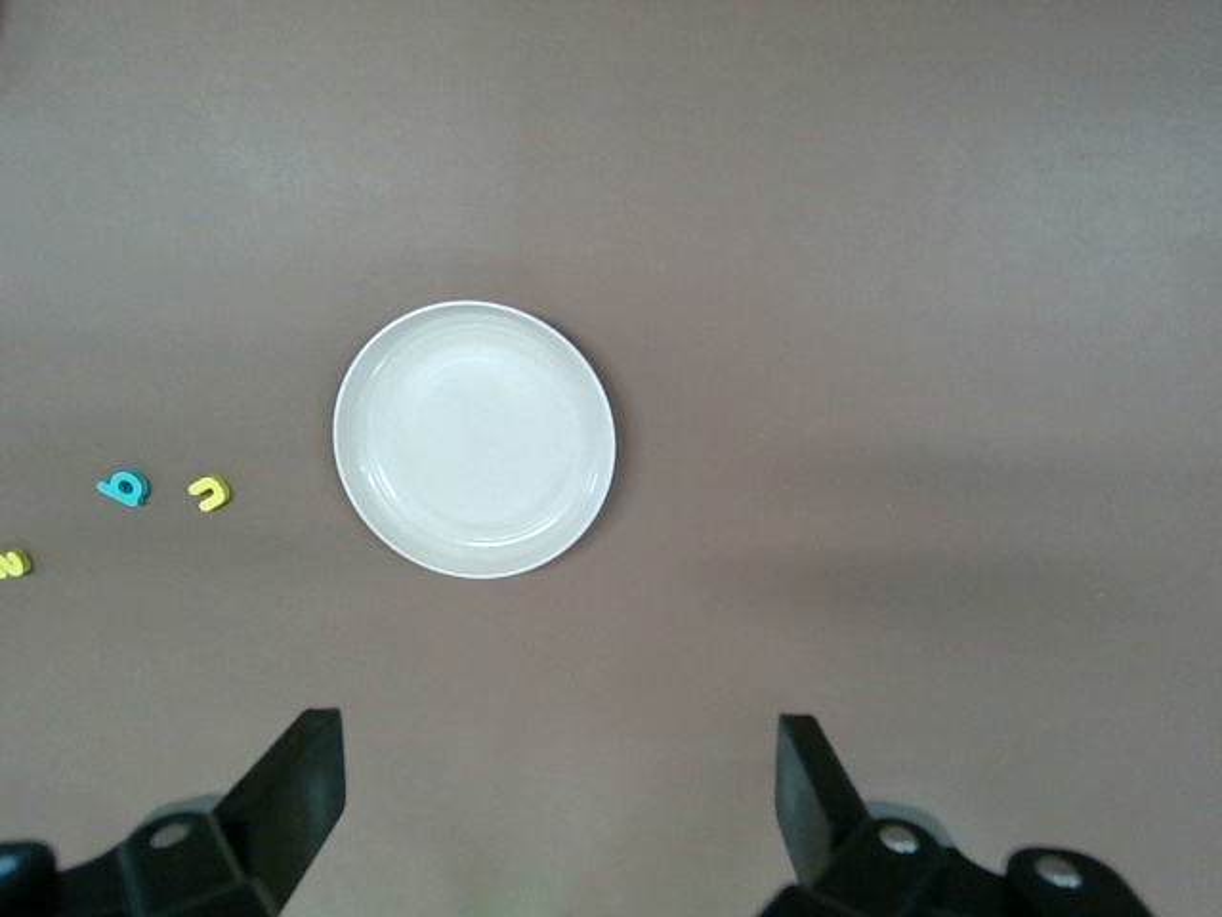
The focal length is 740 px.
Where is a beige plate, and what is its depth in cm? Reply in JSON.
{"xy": [474, 436], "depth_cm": 53.8}
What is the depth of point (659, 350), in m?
0.525
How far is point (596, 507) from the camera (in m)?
0.529
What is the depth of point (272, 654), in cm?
59.1
